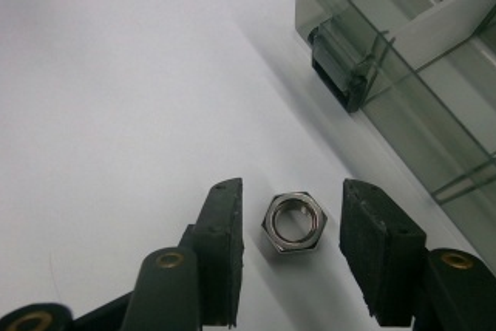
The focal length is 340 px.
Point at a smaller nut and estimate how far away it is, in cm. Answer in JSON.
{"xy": [298, 201], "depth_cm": 12.1}
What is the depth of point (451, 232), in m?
0.13
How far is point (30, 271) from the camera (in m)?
0.13
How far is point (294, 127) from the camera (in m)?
0.14
